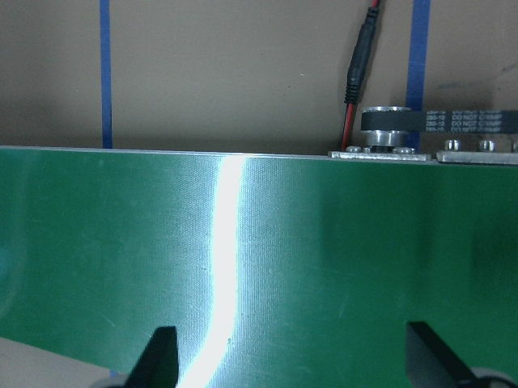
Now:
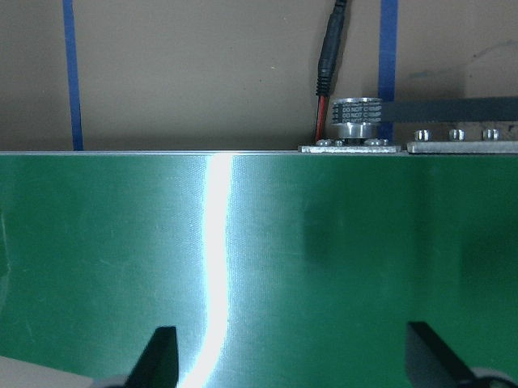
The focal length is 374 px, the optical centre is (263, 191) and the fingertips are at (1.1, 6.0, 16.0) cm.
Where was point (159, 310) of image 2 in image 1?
[163, 306]
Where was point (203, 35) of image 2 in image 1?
[236, 41]
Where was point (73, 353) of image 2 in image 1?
[77, 343]
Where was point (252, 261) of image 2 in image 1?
[261, 260]
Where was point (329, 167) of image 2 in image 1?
[357, 173]
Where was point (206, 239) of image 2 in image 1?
[215, 238]
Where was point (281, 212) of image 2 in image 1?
[295, 213]
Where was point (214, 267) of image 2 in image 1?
[222, 266]
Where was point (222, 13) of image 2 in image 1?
[255, 20]
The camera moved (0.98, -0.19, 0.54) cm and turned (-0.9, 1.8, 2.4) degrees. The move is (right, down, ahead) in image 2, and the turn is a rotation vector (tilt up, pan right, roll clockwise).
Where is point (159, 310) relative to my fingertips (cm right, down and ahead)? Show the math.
Same point in image 1: (163, 306)
Lens distortion: small
Corrected for the turn = (163, 306) rotated by (0.9, -1.8, -2.4) degrees = (156, 305)
Parallax in y = 305 - 310 = -5 px, too small to triangulate
Depth by eye ~ 22.7 cm
Right of the camera = (x - centre x) * depth / focal length = (159 - 263) * 22.7 / 374 = -6.3 cm
Down from the camera = (y - centre y) * depth / focal length = (310 - 191) * 22.7 / 374 = 7.2 cm
Offset = (right, down, depth) - fingertips = (-6.3, 7.2, 22.7) - (1.1, 6.0, 16.0) = (-7.4, 1.2, 6.7) cm
Between the fingers? no
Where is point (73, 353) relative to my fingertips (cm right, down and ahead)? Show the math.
Same point in image 1: (77, 343)
Lens distortion: small
Corrected for the turn = (77, 343) rotated by (0.9, -1.8, -2.4) degrees = (70, 347)
Parallax in y = 347 - 353 = -6 px, too small to triangulate
Depth by eye ~ 25.2 cm
Right of the camera = (x - centre x) * depth / focal length = (73 - 263) * 25.2 / 374 = -12.8 cm
Down from the camera = (y - centre y) * depth / focal length = (353 - 191) * 25.2 / 374 = 10.9 cm
Offset = (right, down, depth) - fingertips = (-12.8, 10.9, 25.2) - (1.1, 6.0, 16.0) = (-13.9, 4.9, 9.2) cm
Between the fingers? no
